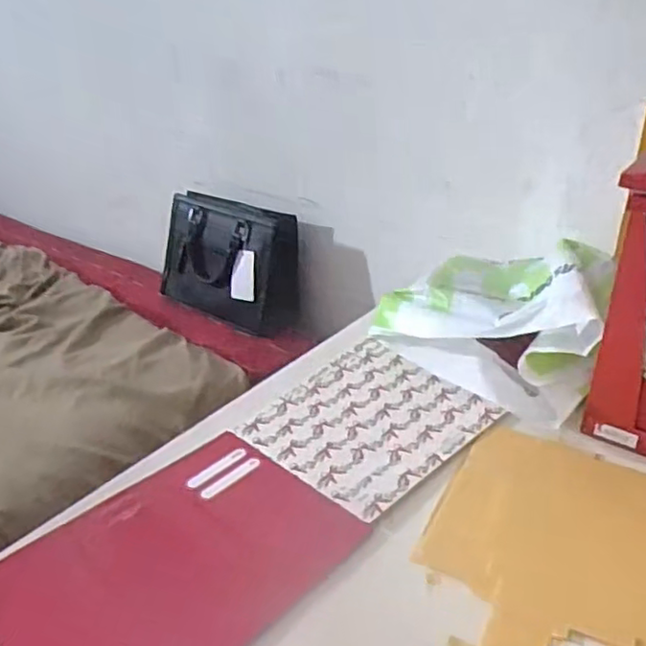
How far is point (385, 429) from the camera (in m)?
0.66
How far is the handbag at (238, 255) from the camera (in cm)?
115.6
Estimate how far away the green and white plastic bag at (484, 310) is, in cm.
72.5
